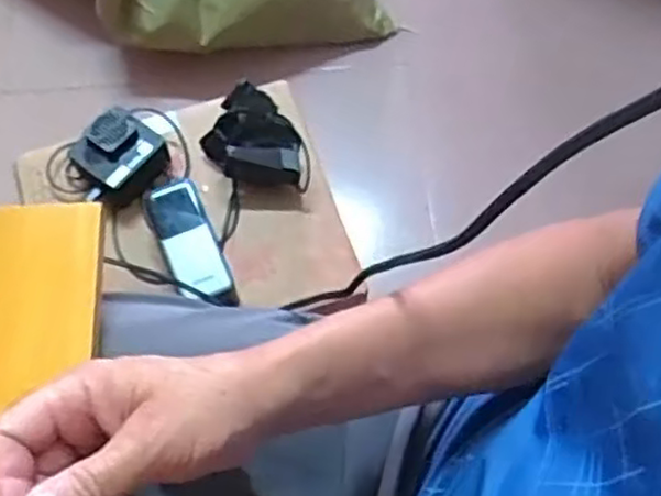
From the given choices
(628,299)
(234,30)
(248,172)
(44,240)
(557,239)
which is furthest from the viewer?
(234,30)

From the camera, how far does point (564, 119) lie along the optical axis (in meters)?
1.183

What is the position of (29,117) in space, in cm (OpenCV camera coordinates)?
(-44.3, -19.3, 117.9)

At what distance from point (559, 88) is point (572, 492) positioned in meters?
0.936

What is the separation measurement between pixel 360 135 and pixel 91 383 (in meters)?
0.842

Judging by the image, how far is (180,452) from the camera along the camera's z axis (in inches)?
13.71

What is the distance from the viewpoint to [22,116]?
1177mm

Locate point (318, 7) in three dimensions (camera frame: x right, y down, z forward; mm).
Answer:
(-16, -335, 1095)

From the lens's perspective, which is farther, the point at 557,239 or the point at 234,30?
the point at 234,30

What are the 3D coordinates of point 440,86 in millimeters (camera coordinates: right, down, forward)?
(167, -246, 1192)

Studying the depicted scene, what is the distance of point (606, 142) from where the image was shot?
116.6 centimetres

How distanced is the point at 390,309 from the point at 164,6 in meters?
0.779

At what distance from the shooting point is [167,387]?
0.359m

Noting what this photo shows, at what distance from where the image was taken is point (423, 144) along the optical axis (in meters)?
1.174

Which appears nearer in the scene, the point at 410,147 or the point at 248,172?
the point at 248,172

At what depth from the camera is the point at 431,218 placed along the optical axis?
1182 mm

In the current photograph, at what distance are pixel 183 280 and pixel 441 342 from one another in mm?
381

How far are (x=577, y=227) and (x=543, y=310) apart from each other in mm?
49

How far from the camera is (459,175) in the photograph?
3.893 feet

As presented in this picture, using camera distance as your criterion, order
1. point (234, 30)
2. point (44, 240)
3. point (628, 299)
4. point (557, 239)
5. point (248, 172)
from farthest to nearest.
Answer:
point (234, 30), point (248, 172), point (44, 240), point (557, 239), point (628, 299)

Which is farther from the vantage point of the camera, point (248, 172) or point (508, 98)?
point (508, 98)

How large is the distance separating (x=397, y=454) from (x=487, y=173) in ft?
2.436

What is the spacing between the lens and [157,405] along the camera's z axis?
0.352m
